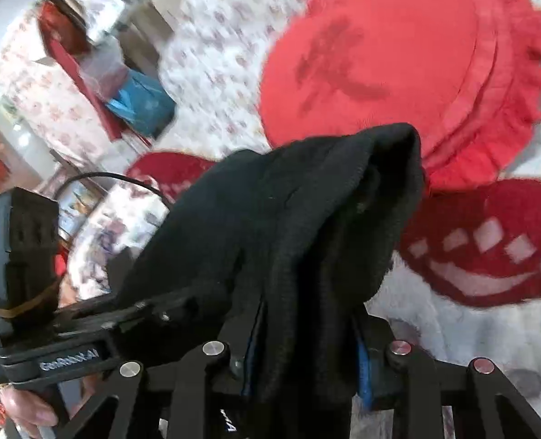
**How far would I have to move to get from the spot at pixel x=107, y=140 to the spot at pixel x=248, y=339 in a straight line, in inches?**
~62 in

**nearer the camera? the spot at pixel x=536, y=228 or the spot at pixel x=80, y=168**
The spot at pixel x=536, y=228

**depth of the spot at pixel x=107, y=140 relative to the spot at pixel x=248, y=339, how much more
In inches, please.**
~48 in

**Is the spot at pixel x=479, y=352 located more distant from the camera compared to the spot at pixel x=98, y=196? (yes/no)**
No

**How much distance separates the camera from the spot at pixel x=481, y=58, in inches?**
~7 in

